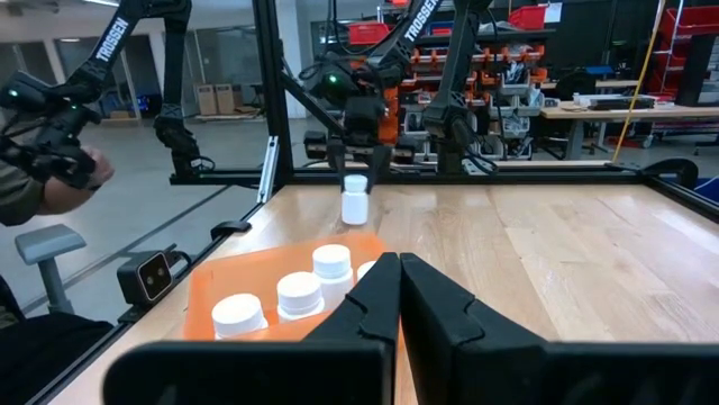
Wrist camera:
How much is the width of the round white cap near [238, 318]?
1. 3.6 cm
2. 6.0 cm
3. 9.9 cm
1
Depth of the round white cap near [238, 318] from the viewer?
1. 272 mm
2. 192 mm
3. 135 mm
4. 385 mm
1
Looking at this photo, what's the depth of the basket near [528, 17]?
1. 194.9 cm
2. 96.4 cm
1
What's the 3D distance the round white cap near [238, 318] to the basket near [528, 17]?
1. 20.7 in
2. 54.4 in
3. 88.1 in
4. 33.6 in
3
